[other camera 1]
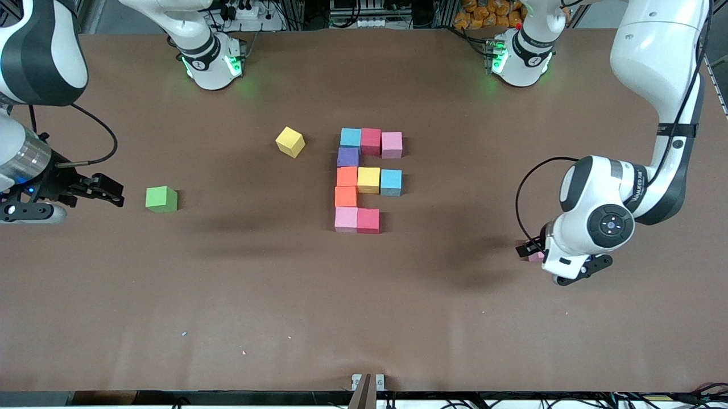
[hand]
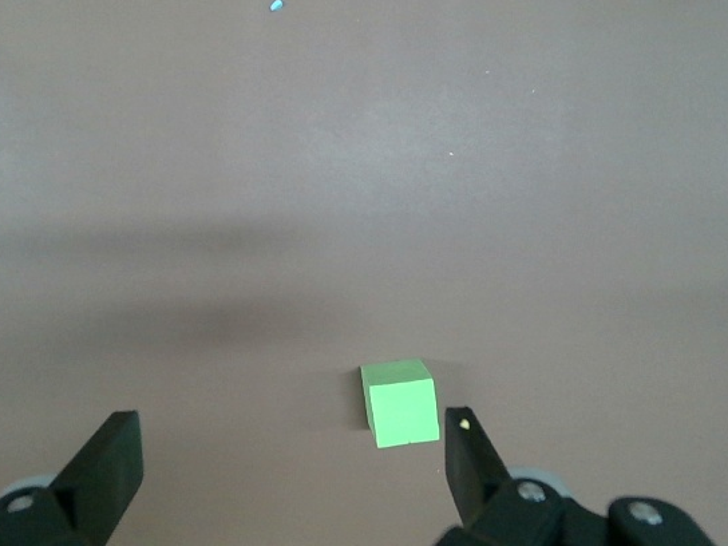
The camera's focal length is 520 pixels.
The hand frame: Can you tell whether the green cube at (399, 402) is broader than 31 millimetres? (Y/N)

Y.

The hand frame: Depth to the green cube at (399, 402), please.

472 millimetres.

